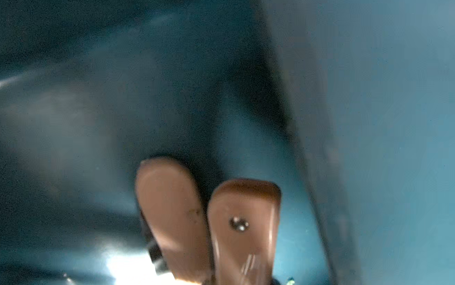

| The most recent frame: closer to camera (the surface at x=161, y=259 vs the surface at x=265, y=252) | surface at x=265, y=252 |
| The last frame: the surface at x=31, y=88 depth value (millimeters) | 73 |
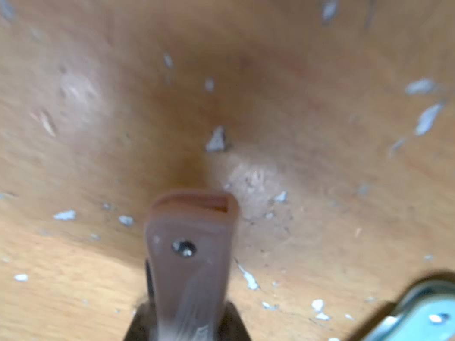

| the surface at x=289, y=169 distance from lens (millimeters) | 91 |
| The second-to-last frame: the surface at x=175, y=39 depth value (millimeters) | 84 |
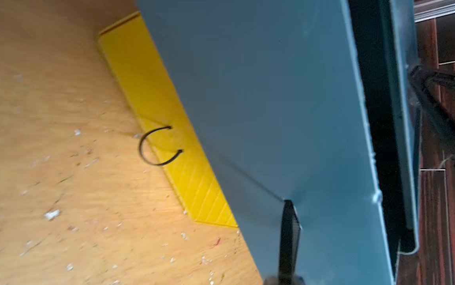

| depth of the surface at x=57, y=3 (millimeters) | 228 |
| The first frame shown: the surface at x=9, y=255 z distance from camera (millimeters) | 82 |
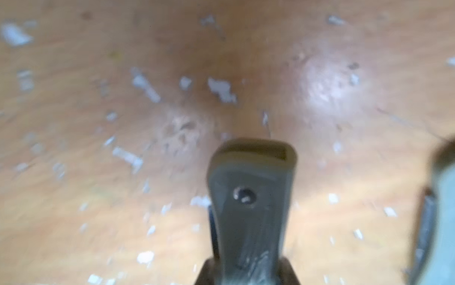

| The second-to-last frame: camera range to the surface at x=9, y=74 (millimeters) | 206 |
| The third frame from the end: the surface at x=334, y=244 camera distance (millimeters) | 111 |
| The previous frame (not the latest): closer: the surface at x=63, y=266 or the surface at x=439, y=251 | surface at x=63, y=266 |
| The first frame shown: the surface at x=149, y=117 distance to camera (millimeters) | 87 |
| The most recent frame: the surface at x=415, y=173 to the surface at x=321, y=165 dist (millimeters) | 38 |
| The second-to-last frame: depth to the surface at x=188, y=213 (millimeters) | 306 |
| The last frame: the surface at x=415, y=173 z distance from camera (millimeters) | 98 |
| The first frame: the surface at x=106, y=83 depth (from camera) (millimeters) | 80 |
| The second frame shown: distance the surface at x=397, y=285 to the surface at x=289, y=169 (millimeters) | 73 |
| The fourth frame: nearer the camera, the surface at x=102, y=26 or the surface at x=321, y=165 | surface at x=102, y=26 |
